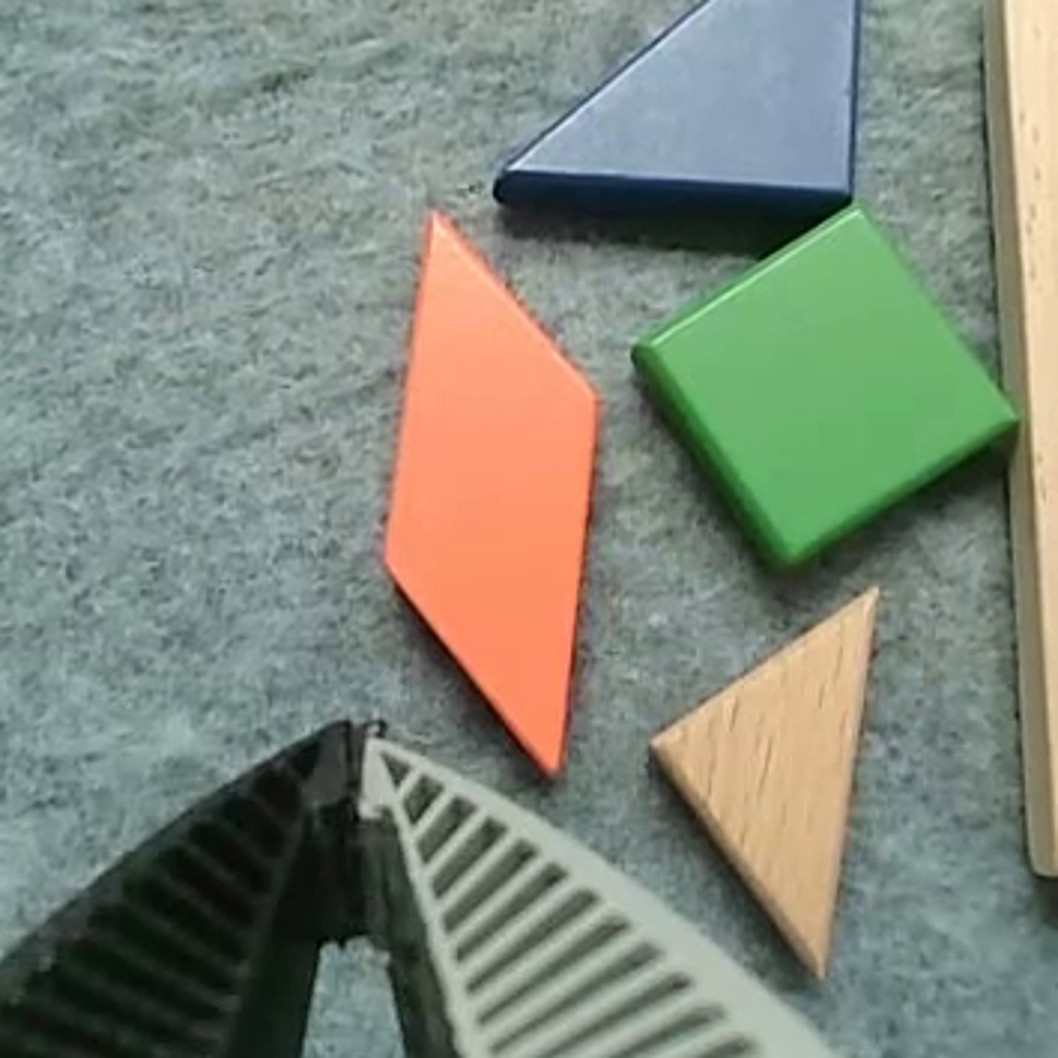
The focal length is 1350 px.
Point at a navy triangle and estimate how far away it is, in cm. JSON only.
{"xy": [733, 100], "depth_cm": 17.8}
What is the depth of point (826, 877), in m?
0.16
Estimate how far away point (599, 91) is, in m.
0.18
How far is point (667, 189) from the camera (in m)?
0.18
